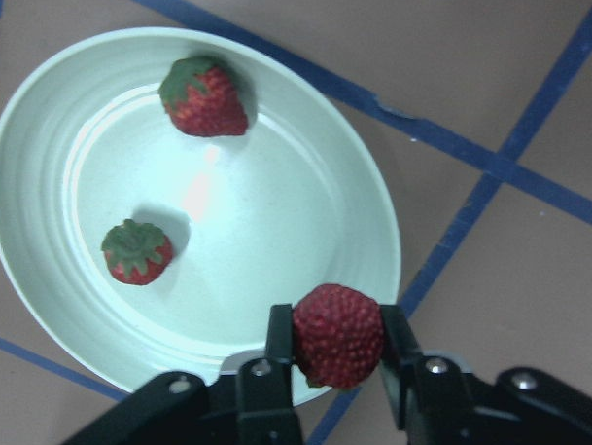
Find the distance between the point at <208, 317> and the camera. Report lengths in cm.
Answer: 25.2 centimeters
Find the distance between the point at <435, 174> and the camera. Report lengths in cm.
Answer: 20.7 centimeters
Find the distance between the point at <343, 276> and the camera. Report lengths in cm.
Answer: 22.3 centimeters
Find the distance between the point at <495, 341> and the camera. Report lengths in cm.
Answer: 23.8 centimeters
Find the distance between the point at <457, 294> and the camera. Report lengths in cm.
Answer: 23.0 centimeters
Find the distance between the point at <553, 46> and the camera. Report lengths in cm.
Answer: 17.9 centimeters
